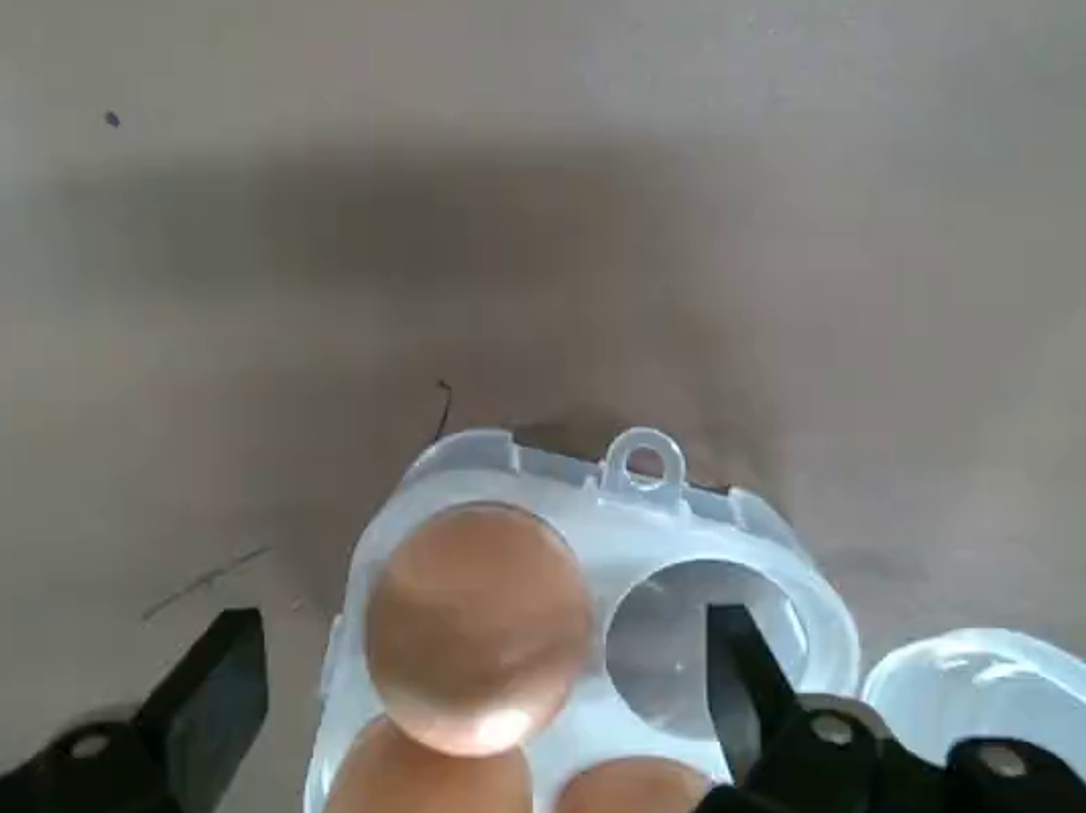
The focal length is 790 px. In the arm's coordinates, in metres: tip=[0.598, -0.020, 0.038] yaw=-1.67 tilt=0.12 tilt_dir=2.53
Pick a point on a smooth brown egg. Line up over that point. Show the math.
Smooth brown egg: at (476, 624)
Spot straight below the gripper: (492, 614)
Gap right in the image ≈ -0.001 m
Gap up in the image ≈ 0.009 m
Image right, in the arm's axes = (cos(yaw), sin(yaw)) = (cos(-1.67), sin(-1.67)) = (-0.099, -0.995)
Image up, in the arm's axes = (-sin(yaw), cos(yaw)) = (0.995, -0.099)
Move = gap right × image right + gap up × image up = -0.001 × (-0.099, -0.995) + 0.009 × (0.995, -0.099) = (0.009, 0.000) m
Target = tip + move = (0.598, -0.020) + (0.009, 0.000) = (0.607, -0.020) m
Distance to move = √(0.009² + 0.000²) = 0.009 m
Lined up to begin with (within 0.02 m)? 0.009 < 0.02, so yes
